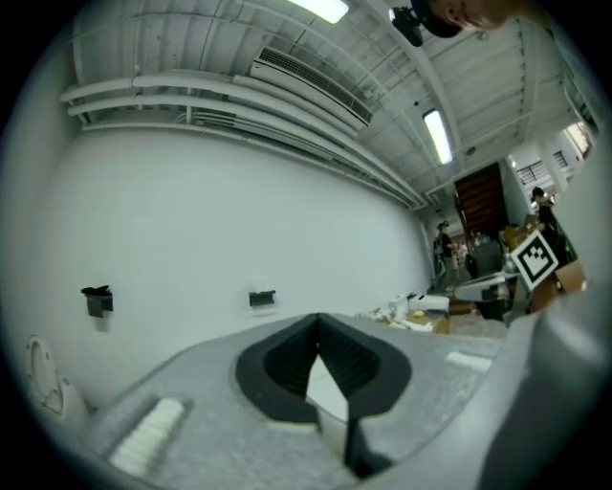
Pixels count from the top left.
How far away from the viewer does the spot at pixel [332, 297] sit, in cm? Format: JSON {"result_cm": 145}
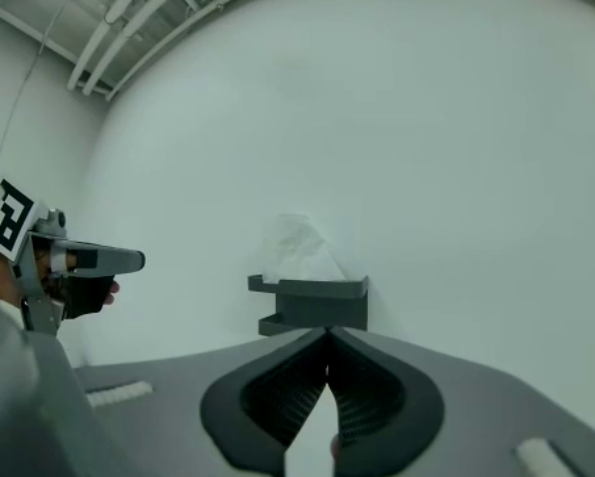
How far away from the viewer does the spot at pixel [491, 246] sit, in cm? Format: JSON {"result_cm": 24}
